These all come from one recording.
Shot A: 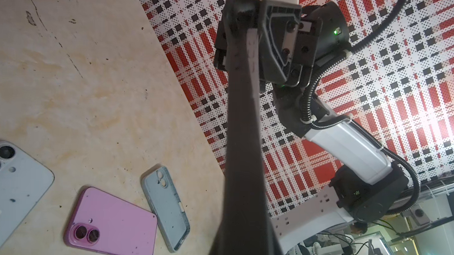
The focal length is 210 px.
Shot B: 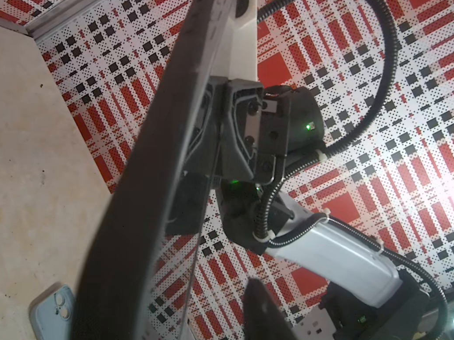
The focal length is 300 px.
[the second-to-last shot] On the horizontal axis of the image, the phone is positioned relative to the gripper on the left.
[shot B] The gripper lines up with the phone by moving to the left.
